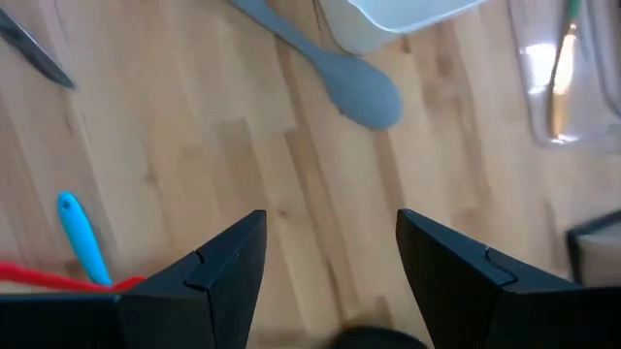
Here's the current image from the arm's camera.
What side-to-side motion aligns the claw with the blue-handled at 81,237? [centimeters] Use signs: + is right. -19.4
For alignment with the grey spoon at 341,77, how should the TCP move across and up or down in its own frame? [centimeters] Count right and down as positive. [+1.9, -3.5]
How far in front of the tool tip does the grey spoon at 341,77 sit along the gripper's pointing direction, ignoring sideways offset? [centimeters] 21.6
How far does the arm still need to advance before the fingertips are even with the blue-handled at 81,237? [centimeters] 12.2
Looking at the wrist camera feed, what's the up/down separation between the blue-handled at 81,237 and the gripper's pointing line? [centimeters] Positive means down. +8.3
